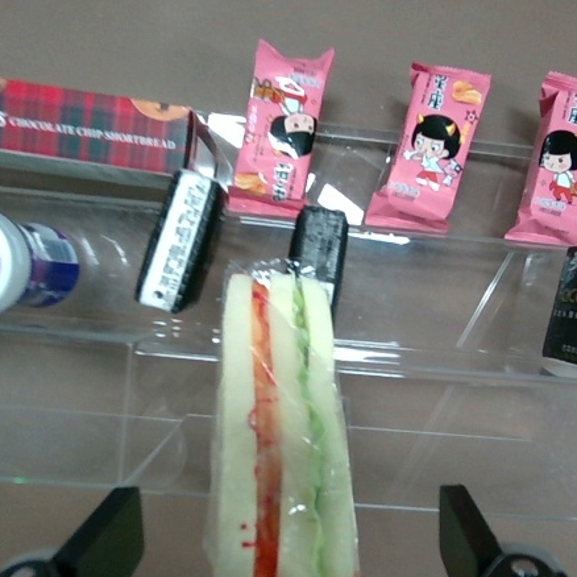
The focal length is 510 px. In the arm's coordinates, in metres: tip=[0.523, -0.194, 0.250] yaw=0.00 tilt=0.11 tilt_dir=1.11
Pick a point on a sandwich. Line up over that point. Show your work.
Sandwich: at (282, 447)
Going straight down, the gripper lands at: (297, 458)
Error right in the picture ≈ -0.006 m
Error up in the picture ≈ 0.003 m
Picture right, in the arm's axes = (cos(yaw), sin(yaw)) = (cos(0.00), sin(0.00)) = (1.000, 0.000)
Picture up, in the arm's axes = (-sin(yaw), cos(yaw)) = (0.000, 1.000)
Move = error right × picture right + error up × picture up = -0.006 × (1.000, 0.000) + 0.003 × (0.000, 1.000) = (-0.006, 0.003) m
Goal = tip + move = (0.523, -0.194) + (-0.006, 0.003) = (0.517, -0.191) m
Distance to move = √((-0.006)² + 0.003²) = 0.007 m
Lined up already (within 0.02 m)? 0.007 < 0.02, so yes
